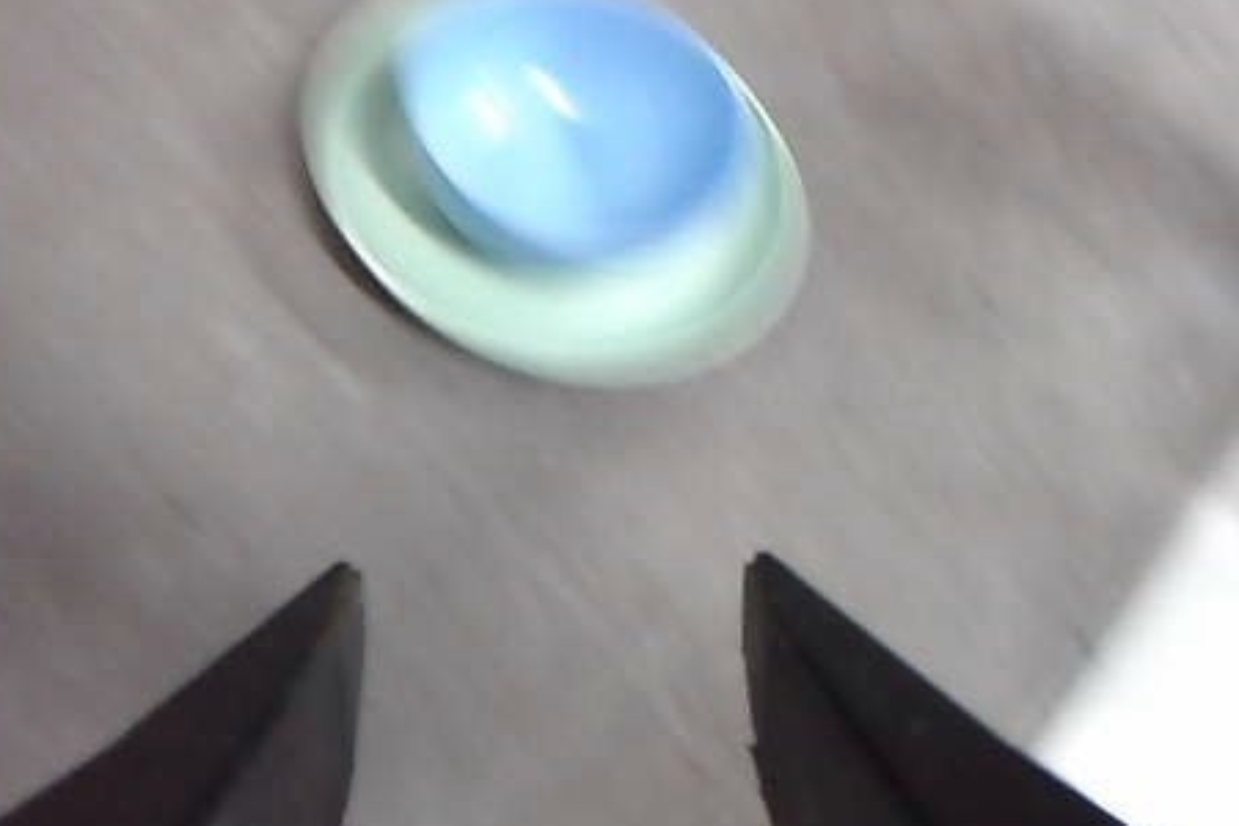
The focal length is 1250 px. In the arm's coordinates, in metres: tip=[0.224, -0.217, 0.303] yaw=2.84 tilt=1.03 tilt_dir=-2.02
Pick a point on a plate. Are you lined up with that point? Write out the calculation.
Plate: at (607, 309)
Going straight down, the gripper lands: below the image
Gap right in the image ≈ 0.080 m
Gap up in the image ≈ 0.241 m
Image right, in the arm's axes = (cos(yaw), sin(yaw)) = (cos(2.84), sin(2.84)) = (-0.955, 0.297)
Image up, in the arm's axes = (-sin(yaw), cos(yaw)) = (-0.297, -0.955)
Move = gap right · image right + gap up · image up = 0.080 · (-0.955, 0.297) + 0.241 · (-0.297, -0.955) = (-0.148, -0.206) m
Goal = tip + move = (0.224, -0.217) + (-0.148, -0.206) = (0.076, -0.423) m
Distance to move = √((-0.148)² + (-0.206)²) = 0.254 m
Lined up (within 0.02 m)? 0.254 ≥ 0.02, so no
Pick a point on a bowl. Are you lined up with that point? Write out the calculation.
Bowl: at (565, 117)
Going straight down, the gripper lands: below the image
Gap right in the image ≈ 0.062 m
Gap up in the image ≈ 0.330 m
Image right, in the arm's axes = (cos(yaw), sin(yaw)) = (cos(2.84), sin(2.84)) = (-0.955, 0.297)
Image up, in the arm's axes = (-sin(yaw), cos(yaw)) = (-0.297, -0.955)
Move = gap right · image right + gap up · image up = 0.062 · (-0.955, 0.297) + 0.330 · (-0.297, -0.955) = (-0.157, -0.297) m
Goal = tip + move = (0.224, -0.217) + (-0.157, -0.297) = (0.067, -0.514) m
Distance to move = √((-0.157)² + (-0.297)²) = 0.336 m
Lined up (within 0.02 m)? 0.336 ≥ 0.02, so no
